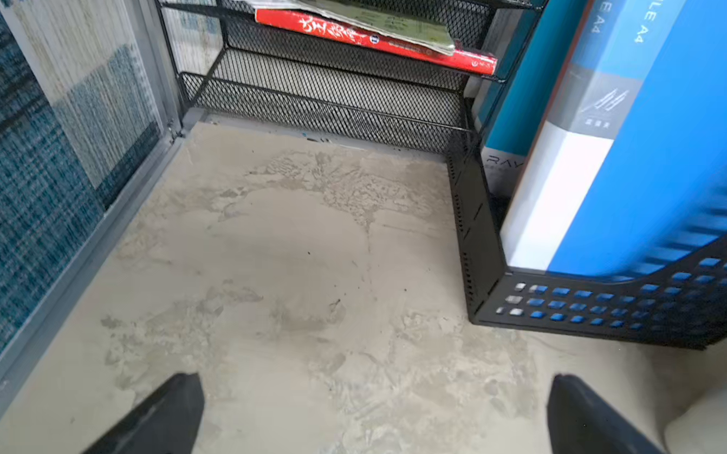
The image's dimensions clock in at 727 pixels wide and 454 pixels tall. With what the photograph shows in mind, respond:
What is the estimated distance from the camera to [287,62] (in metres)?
0.466

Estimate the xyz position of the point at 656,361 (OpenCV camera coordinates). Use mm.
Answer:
(298, 126, 370)

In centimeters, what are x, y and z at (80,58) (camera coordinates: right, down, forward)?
(-29.9, -16.9, 38.1)

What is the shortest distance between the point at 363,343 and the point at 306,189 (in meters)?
0.196

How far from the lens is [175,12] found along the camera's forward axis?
1.428 ft

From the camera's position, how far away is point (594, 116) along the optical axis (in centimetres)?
23.3

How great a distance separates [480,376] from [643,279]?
0.525 ft

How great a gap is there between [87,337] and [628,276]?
47.8 centimetres

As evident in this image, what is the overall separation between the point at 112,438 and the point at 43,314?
1.175ft

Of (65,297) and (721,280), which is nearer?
(721,280)

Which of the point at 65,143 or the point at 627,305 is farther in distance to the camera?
the point at 65,143

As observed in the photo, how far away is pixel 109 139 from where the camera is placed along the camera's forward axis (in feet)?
1.482

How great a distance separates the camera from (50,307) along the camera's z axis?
1.137ft

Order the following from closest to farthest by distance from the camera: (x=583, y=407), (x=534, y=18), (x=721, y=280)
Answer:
(x=583, y=407)
(x=534, y=18)
(x=721, y=280)

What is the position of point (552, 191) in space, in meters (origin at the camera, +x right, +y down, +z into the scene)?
(0.144, -0.026, 0.268)

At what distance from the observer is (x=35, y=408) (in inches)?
11.88

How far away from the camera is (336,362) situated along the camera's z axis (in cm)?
33.8

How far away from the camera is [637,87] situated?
0.726 ft

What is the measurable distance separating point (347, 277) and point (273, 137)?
23.9 cm

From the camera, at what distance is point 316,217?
0.436 meters

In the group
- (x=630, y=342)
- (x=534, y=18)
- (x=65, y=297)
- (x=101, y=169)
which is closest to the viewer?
(x=534, y=18)

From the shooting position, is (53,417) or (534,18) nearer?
(534,18)

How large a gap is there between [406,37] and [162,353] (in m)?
0.321
